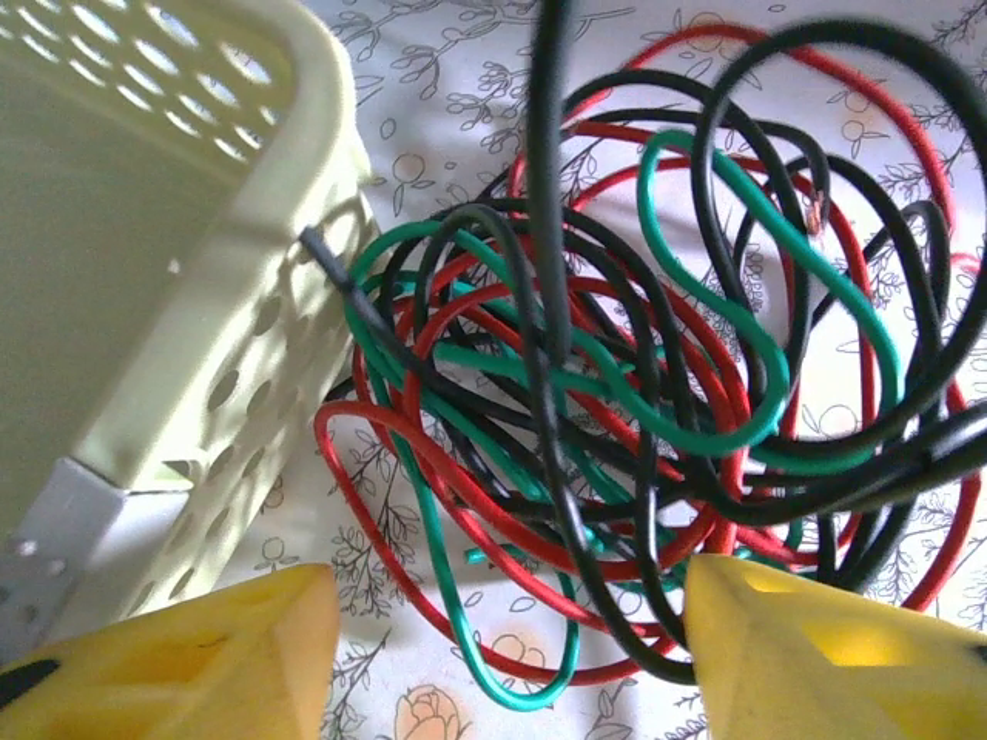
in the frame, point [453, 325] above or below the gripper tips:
Above
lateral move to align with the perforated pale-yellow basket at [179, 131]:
8.5cm left
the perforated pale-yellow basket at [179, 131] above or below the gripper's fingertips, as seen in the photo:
Above
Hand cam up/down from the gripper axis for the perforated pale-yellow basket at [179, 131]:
Up
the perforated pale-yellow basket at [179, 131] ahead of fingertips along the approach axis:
9.7cm
